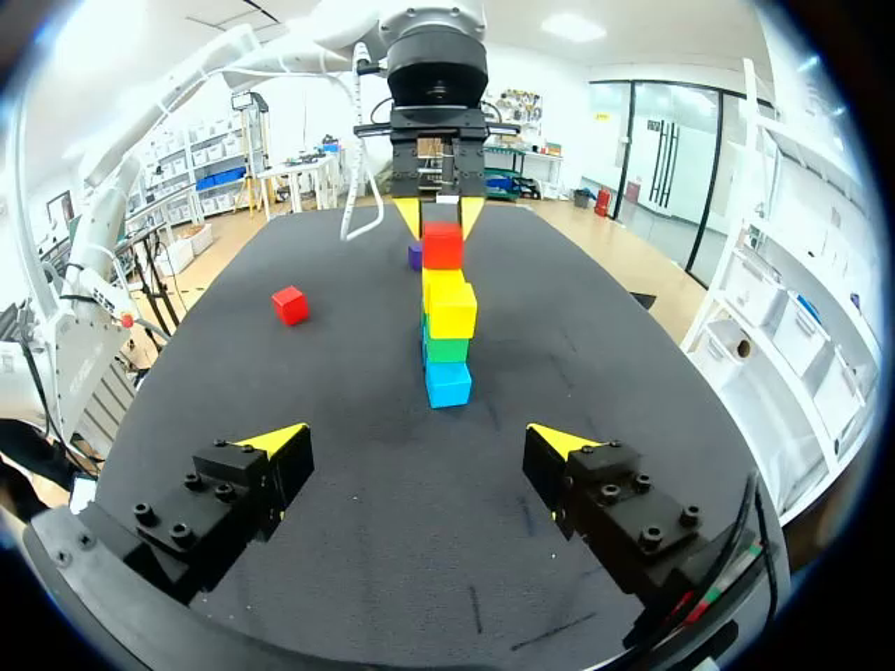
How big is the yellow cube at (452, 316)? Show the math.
Real span ~ 3.8 cm
Endpoints: (452, 284), (452, 338)
Span in pixels = 338 - 284 = 54 px
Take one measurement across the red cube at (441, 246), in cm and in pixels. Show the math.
Real span ~ 3.0 cm
Endpoints: (423, 246), (462, 246)
Span in pixels = 462 - 423 = 39 px
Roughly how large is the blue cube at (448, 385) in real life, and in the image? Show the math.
Real span ~ 3.3 cm
Endpoints: (427, 385), (470, 385)
Span in pixels = 470 - 427 = 43 px
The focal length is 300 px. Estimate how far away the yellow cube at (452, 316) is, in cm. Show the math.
Distance from the camera = focal length * real span / span in pixels = 300 * 3.8 / 54 = 21.1 cm
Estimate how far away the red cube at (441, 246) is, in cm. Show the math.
Distance from the camera = focal length * real span / span in pixels = 300 * 3.0 / 39 = 23.1 cm
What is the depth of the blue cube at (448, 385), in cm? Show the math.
Distance from the camera = focal length * real span / span in pixels = 300 * 3.3 / 43 = 23.0 cm
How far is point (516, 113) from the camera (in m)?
3.587
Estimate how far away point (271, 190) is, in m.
3.434
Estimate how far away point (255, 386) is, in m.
0.238
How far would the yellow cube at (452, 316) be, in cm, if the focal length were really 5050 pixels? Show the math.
Distance from the camera = focal length * real span / span in pixels = 5050 * 3.8 / 54 = 355.4 cm
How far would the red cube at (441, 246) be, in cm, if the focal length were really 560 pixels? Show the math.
Distance from the camera = focal length * real span / span in pixels = 560 * 3.0 / 39 = 43.1 cm
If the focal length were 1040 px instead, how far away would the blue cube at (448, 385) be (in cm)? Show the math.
Distance from the camera = focal length * real span / span in pixels = 1040 * 3.3 / 43 = 79.8 cm
